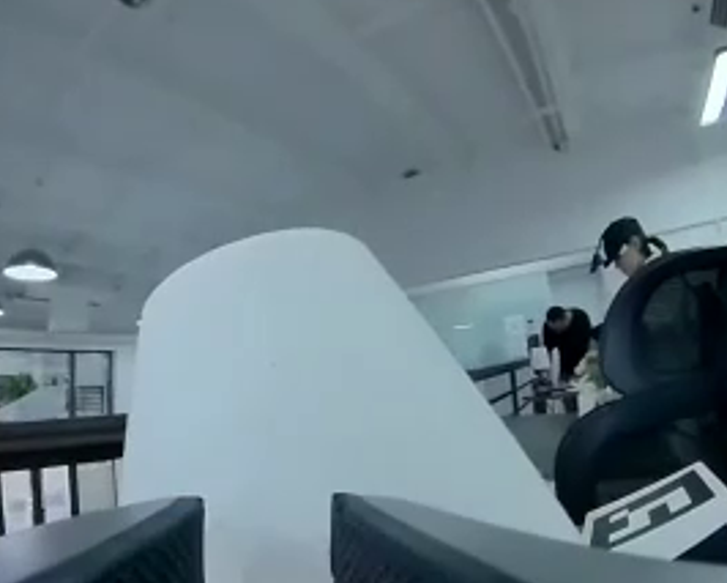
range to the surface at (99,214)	16.3ft
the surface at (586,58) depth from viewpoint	12.0ft
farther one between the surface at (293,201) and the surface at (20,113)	the surface at (293,201)
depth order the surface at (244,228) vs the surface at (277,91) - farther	the surface at (244,228)
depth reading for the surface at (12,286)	17.1ft
